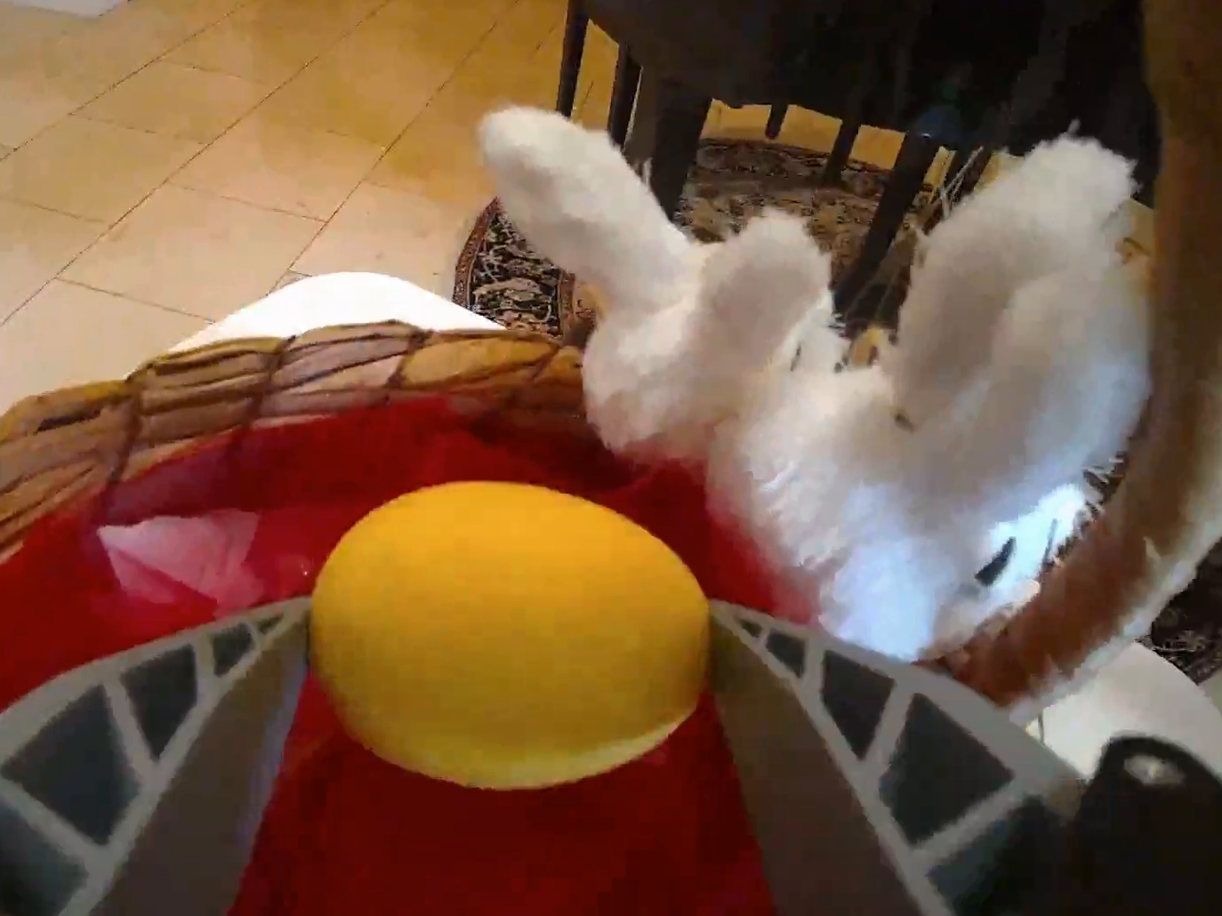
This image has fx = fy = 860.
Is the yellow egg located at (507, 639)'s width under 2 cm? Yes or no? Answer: no
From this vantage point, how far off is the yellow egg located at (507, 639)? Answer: 10.2 cm
